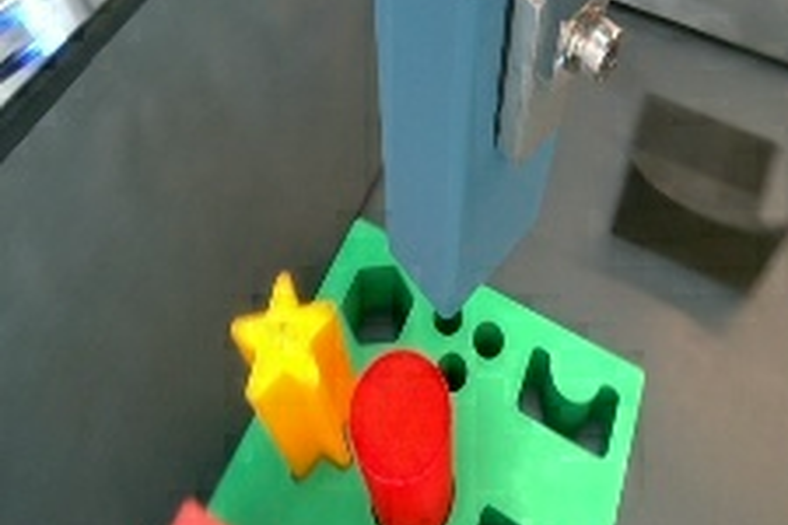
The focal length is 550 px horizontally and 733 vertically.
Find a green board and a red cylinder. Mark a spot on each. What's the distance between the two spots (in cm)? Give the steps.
Green board: at (555, 414), depth ≈ 39.0 cm
Red cylinder: at (401, 421), depth ≈ 26.1 cm
Difference across the image ≈ 10.8 cm
Depth difference = 39.0 - 26.1 = 12.9 cm
Total distance = √(difference across the image² + depth difference²) = √(10.8² + 12.9²) = 16.8 cm
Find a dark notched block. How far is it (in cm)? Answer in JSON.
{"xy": [695, 183], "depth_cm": 49.9}
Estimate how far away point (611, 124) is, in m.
0.543
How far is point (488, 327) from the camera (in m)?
0.399
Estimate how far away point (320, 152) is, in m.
0.470
